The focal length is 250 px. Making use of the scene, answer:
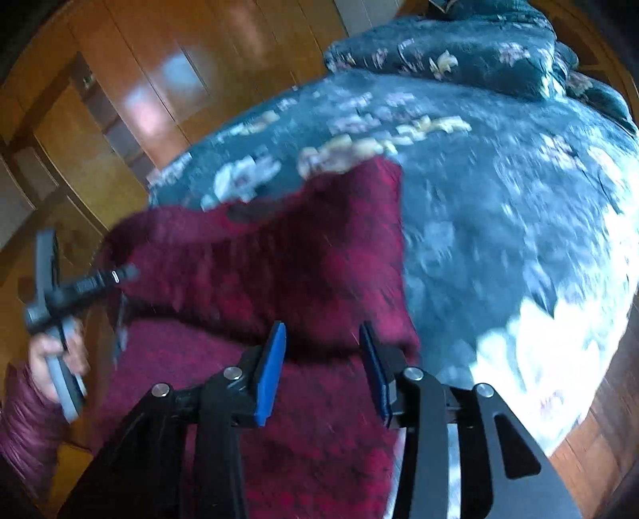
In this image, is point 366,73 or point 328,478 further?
point 366,73

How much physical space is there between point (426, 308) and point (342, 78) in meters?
1.04

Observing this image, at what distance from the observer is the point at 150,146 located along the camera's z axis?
4.912 ft

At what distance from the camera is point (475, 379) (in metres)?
0.14

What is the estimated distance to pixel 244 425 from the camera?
63mm

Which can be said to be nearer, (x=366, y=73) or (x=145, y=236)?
(x=145, y=236)

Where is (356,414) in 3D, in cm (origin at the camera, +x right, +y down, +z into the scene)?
(2.6, 9.9, 14.3)

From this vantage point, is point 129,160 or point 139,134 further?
point 129,160

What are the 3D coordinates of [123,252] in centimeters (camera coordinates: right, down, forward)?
(-38.1, -2.9, 36.4)

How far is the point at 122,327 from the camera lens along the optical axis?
344 mm

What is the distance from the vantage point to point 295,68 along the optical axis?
1.63m

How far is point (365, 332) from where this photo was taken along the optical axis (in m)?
0.11

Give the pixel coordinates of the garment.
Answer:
(300, 272)

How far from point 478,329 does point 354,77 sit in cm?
104.7

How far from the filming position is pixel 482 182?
245mm

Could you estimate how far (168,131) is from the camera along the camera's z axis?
1502 mm

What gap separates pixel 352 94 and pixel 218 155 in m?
0.49

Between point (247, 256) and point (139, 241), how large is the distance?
0.26 metres
